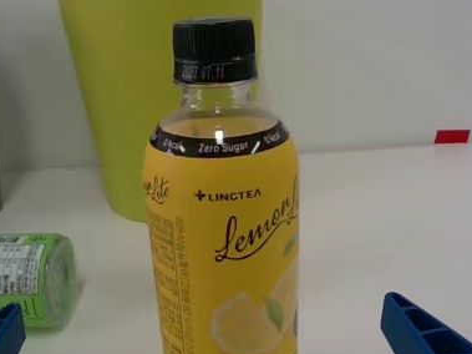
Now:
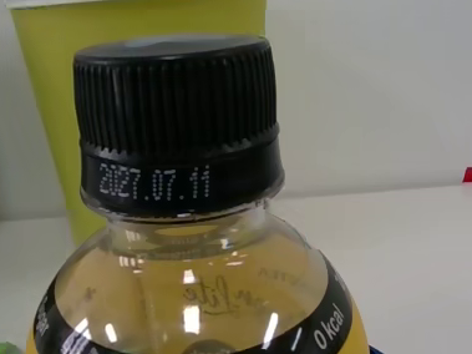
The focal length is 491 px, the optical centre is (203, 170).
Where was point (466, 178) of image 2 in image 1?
[437, 140]
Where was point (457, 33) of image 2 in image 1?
[429, 10]
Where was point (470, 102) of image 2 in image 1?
[440, 71]
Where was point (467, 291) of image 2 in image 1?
[423, 218]
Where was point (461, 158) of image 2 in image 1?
[433, 121]
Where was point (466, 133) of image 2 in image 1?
[437, 99]
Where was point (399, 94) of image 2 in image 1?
[378, 63]
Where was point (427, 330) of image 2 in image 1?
[386, 243]
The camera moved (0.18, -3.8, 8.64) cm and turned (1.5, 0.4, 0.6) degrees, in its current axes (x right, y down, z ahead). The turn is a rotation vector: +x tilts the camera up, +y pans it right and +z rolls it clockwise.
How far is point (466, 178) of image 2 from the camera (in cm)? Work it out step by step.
Same point in image 1: (437, 140)
Lens distortion: small
With the camera's turn undone = (437, 140) rotated by (-1.5, -0.4, -0.6) degrees = (432, 151)
Parallax in x = 432 - 466 = -34 px
Pixels from centre = 432 - 203 = 229 px
Depth = (focal length * move right - pixels from centre * move ahead) / parallax = (491 * 0.18 - 229 * 8.64) / (-34) = (88.38 - 1978.56) / (-34) = -1890.18 / (-34) = 55.6 cm
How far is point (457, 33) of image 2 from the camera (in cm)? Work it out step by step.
Same point in image 1: (429, 10)
Lens distortion: small
With the camera's turn undone = (429, 10) rotated by (-1.5, -0.4, -0.6) degrees = (421, 22)
Parallax in x = 421 - 457 = -36 px
Pixels from centre = 421 - 203 = 218 px
Depth = (focal length * move right - pixels from centre * move ahead) / parallax = (491 * 0.18 - 218 * 8.64) / (-36) = (88.38 - 1883.52) / (-36) = -1795.14 / (-36) = 49.9 cm
